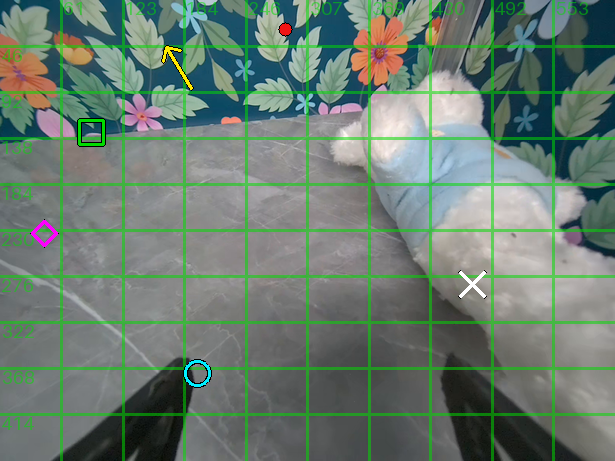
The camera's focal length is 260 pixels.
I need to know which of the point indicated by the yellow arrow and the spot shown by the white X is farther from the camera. the point indicated by the yellow arrow
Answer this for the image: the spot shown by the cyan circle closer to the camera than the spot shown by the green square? yes
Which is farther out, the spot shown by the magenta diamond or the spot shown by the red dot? the spot shown by the red dot
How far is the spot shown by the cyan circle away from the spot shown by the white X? roughly 0.184 m
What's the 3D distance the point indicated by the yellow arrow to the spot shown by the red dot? roughly 0.149 m
